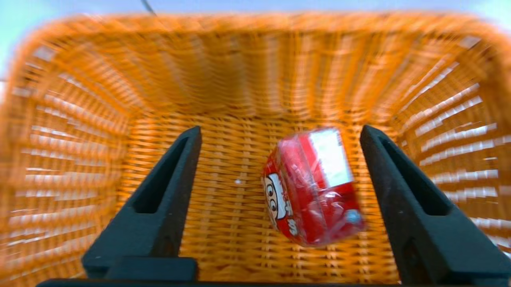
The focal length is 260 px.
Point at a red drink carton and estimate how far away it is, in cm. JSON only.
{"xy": [315, 187], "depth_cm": 11.8}
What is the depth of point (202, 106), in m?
0.23
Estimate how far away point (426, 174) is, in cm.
18.5
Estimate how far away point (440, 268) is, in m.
0.07
